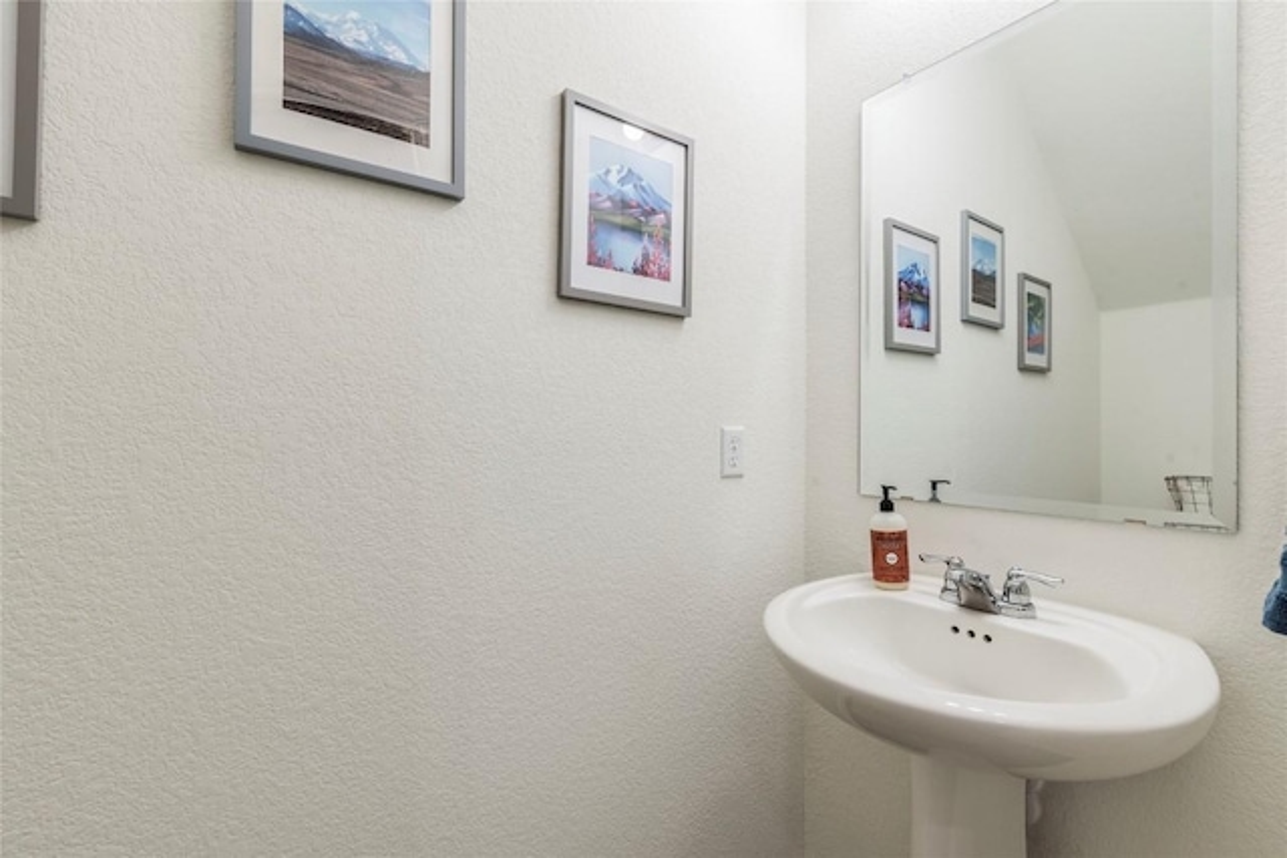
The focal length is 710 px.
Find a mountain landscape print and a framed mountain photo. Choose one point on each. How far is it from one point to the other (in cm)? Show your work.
Mountain landscape print: pixel (628, 211), depth ≈ 128.9 cm
Framed mountain photo: pixel (624, 209), depth ≈ 128.4 cm
Gap across the image ≈ 0.8 cm
Depth gap = 128.9 - 128.4 = 0.5 cm
Total distance = √(gap across the image² + depth gap²) = √(0.8² + 0.5²) = 0.9 cm
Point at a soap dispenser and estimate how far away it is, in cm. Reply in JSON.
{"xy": [889, 547], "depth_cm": 131.4}
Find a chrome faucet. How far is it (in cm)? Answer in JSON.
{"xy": [982, 587], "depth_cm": 117.3}
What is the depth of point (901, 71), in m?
1.42
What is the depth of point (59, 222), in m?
0.87
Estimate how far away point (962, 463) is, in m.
1.34
